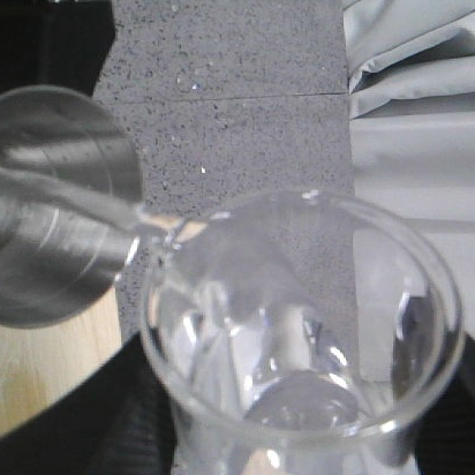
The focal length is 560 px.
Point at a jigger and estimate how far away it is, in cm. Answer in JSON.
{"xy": [35, 210], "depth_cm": 12.8}
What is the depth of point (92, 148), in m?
0.123
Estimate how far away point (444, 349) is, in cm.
9.2
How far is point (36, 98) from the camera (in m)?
0.105
